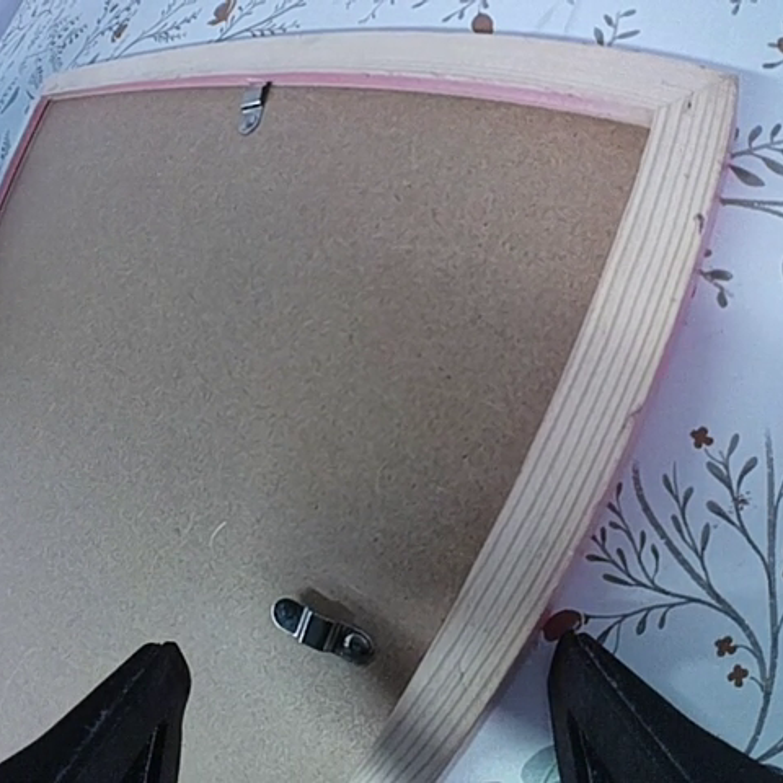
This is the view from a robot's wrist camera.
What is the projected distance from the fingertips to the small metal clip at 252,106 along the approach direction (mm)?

123

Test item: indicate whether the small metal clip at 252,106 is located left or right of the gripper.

left

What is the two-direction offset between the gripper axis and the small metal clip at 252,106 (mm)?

left: 35, then up: 101

